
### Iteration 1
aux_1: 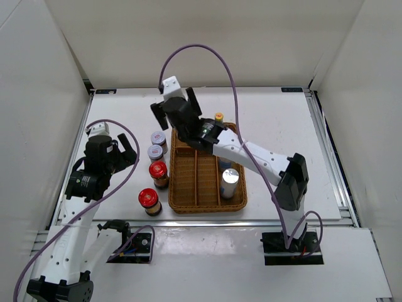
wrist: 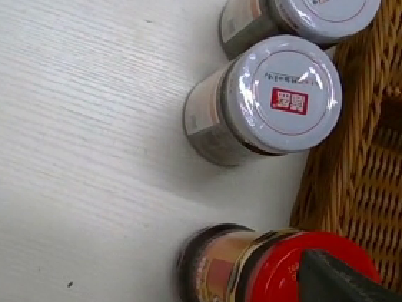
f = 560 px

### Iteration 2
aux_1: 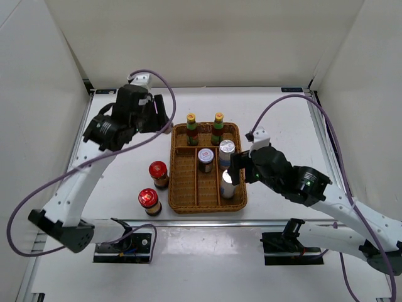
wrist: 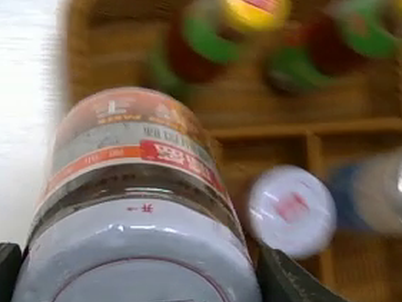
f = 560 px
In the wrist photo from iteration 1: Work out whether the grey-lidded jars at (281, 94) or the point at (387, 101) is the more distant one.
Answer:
The point at (387, 101)
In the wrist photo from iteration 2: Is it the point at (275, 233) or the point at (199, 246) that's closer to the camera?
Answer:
The point at (199, 246)
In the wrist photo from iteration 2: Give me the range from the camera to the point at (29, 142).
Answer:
449 millimeters
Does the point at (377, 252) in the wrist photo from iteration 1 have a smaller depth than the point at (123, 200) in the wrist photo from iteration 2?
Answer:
No
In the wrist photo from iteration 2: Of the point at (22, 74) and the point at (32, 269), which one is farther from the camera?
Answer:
The point at (22, 74)
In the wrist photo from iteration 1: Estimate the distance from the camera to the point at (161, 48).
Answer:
378 millimeters
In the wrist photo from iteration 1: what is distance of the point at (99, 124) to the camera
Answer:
360 millimeters
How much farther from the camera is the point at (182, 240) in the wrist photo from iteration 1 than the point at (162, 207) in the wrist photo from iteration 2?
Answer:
241 millimeters
